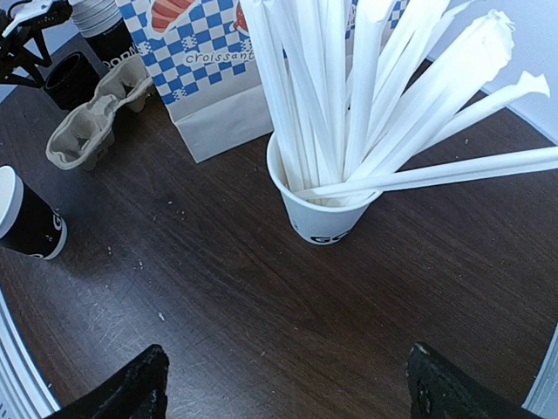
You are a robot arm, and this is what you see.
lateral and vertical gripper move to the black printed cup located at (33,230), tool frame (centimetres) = left 28, then down 3
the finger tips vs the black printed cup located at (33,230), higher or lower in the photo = lower
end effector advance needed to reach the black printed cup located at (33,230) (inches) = 6
